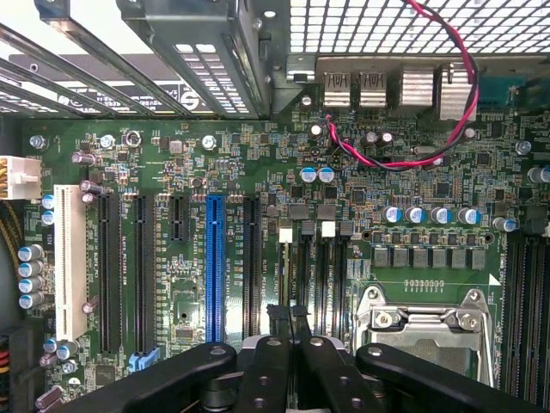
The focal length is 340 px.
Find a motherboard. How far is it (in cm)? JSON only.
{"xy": [182, 227], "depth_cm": 18.4}
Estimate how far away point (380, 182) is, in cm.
18.6
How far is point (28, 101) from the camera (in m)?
0.16
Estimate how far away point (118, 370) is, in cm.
19.9
